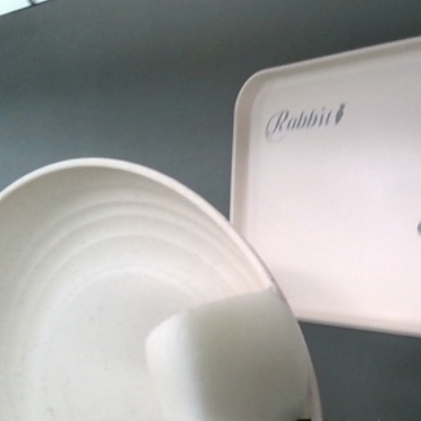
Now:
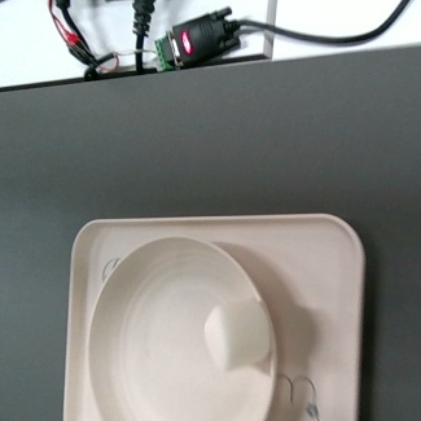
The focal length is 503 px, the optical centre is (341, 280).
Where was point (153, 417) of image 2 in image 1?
[326, 264]
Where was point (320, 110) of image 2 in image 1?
out of view
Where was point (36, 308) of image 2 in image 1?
[194, 173]
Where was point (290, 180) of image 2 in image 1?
out of view
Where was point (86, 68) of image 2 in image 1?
out of view
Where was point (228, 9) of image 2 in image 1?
out of view
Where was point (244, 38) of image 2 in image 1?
out of view
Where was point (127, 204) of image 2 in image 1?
[295, 50]
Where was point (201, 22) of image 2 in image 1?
out of view
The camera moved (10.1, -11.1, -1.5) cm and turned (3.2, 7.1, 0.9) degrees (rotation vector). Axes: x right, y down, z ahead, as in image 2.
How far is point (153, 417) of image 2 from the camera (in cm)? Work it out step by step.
Same point in image 1: (326, 264)
Lens distortion: small
Corrected for the turn = (326, 264) rotated by (-3.2, -7.1, -0.9) degrees = (263, 293)
Parallax in y = 293 - 417 = -124 px
Pixels from centre = 293 - 280 = 13 px
Depth = (focal length · move down - pixels from centre · move ahead) / parallax = (503 · (-11.1) - 13 · (-1.5)) / (-124) = (-5583.3 - (-19.5)) / (-124) = -5563.8 / (-124) = 44.9 cm
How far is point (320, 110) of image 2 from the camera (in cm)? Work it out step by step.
Same point in image 1: out of view, so can't triangulate
Depth ≈ 38.8 cm
